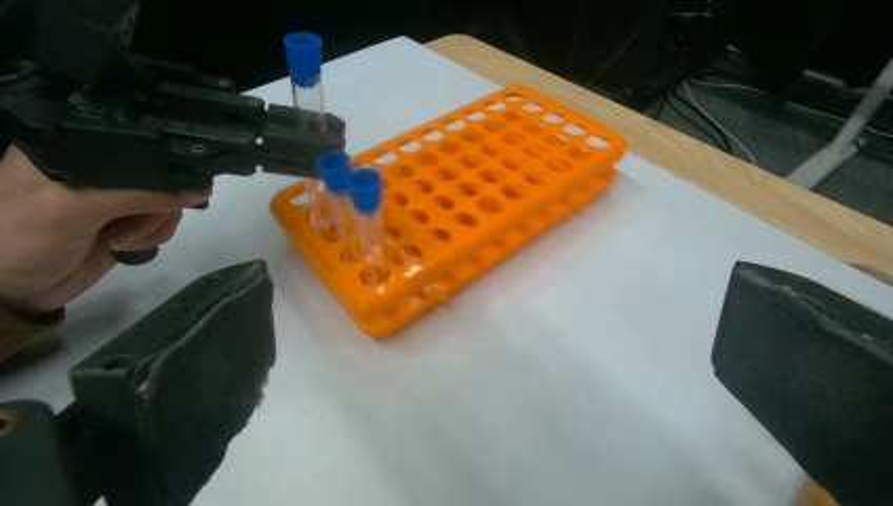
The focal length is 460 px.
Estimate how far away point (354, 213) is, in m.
0.227
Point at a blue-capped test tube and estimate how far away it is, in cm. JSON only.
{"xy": [333, 163], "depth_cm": 22.8}
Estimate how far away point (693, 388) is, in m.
0.261
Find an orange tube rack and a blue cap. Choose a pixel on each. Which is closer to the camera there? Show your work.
Orange tube rack: at (500, 165), depth ≈ 32.9 cm
Blue cap: at (363, 176), depth ≈ 21.6 cm
Comparison: 21.6 < 32.9
Closer: blue cap
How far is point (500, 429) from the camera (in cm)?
24.8
